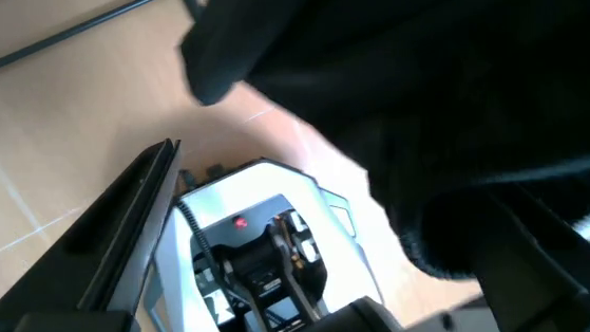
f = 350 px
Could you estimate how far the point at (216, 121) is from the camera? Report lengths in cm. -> 108.5 cm
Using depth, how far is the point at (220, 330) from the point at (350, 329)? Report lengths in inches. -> 26.5 in
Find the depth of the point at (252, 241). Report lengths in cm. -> 92.4 cm
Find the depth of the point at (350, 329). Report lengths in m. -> 0.372 m
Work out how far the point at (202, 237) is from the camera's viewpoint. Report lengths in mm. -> 839 mm
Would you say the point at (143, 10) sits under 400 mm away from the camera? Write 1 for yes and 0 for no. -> 0
